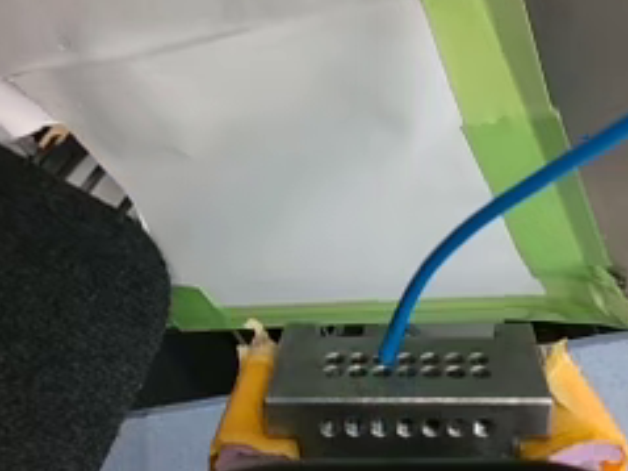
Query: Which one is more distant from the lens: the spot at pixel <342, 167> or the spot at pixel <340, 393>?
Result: The spot at pixel <342, 167>.
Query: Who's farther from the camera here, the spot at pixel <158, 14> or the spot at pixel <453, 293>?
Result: The spot at pixel <453, 293>.
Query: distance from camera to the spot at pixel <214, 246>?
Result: 20.2 in.
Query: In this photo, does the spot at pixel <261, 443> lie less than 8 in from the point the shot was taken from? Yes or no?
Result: Yes.
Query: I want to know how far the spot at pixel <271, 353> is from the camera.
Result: 5.1 in.
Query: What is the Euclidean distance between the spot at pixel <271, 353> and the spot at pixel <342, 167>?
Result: 10.9 in.
